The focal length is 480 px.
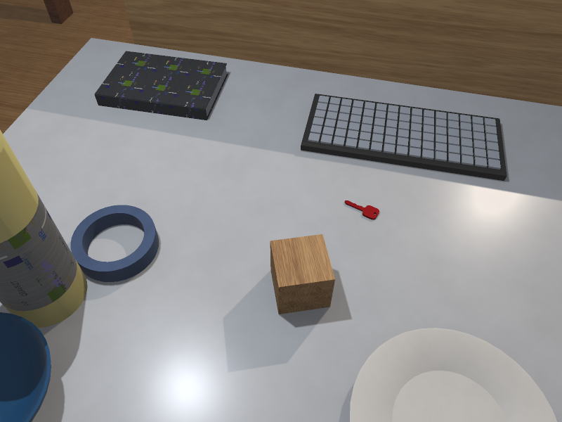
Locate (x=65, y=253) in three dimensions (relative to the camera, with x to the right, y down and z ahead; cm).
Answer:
(-23.4, 4.6, 51.9)

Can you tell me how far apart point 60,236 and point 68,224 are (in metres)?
0.140

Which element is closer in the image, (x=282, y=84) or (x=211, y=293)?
(x=211, y=293)

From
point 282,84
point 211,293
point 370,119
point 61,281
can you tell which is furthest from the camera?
point 282,84

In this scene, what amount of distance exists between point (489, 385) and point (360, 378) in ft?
0.448

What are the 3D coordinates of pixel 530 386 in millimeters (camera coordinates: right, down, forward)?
(257, 181, 493)

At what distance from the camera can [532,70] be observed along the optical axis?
944 millimetres

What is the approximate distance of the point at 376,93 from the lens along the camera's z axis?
2.713ft

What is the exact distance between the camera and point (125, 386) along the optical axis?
0.504 metres

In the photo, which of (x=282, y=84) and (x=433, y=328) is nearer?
(x=433, y=328)

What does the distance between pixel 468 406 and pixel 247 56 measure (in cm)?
84.6

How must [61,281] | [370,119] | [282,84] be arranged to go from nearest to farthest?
[61,281] → [370,119] → [282,84]

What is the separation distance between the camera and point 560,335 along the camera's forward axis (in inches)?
21.43

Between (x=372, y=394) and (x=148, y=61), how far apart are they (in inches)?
26.04

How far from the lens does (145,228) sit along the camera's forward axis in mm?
607

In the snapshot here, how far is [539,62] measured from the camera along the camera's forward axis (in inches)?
36.60

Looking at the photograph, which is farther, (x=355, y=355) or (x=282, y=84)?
(x=282, y=84)

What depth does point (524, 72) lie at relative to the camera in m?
0.951

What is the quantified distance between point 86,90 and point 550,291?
0.772 m

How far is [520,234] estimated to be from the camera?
63.5 centimetres

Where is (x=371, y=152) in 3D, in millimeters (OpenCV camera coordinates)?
(136, -86, 713)

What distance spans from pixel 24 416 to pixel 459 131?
0.677 meters

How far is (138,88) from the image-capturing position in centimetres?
79.4
